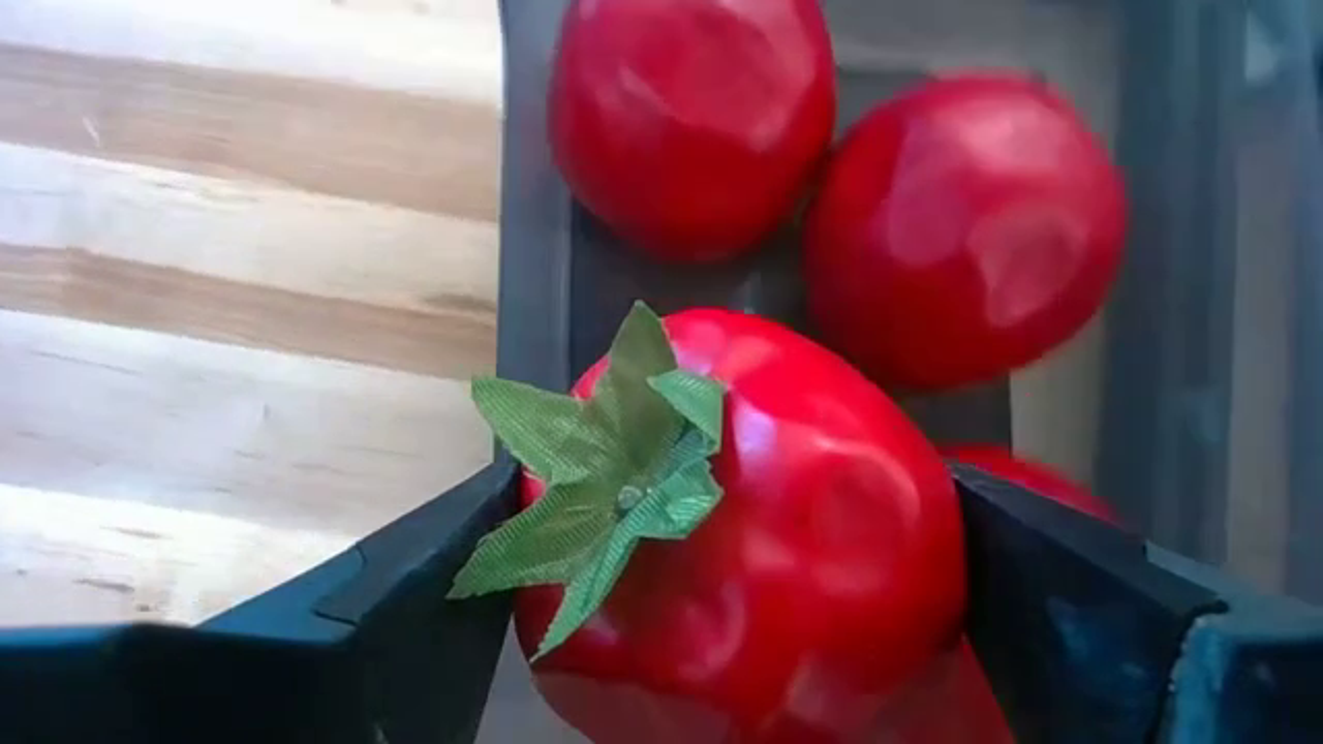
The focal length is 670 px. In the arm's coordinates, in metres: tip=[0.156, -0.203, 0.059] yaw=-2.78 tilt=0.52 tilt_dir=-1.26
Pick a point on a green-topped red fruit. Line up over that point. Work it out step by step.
Green-topped red fruit: pixel (728, 554)
Where the gripper would land: (739, 488)
Error right in the picture ≈ -0.005 m
Error up in the picture ≈ -0.008 m
Picture right, in the arm's axes = (cos(yaw), sin(yaw)) = (cos(-2.78), sin(-2.78)) = (-0.935, -0.354)
Picture up, in the arm's axes = (-sin(yaw), cos(yaw)) = (0.354, -0.935)
Move = error right × picture right + error up × picture up = -0.005 × (-0.935, -0.354) + (-0.008) × (0.354, -0.935) = (0.002, 0.009) m
Target = tip + move = (0.156, -0.203) + (0.002, 0.009) = (0.158, -0.194) m
Distance to move = √(0.002² + 0.009²) = 0.009 m
Already lined up (within 0.02 m)? 0.009 < 0.02, so yes
